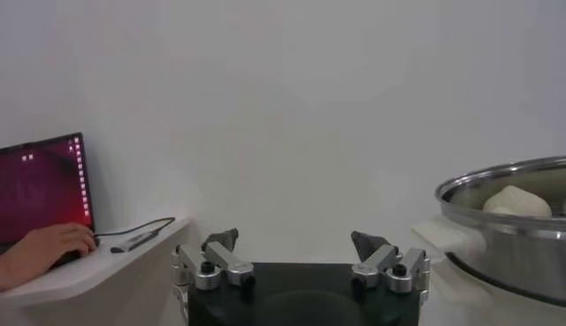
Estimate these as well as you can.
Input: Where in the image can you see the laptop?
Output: (40, 199)
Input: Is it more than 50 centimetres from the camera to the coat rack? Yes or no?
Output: can't see any coat rack
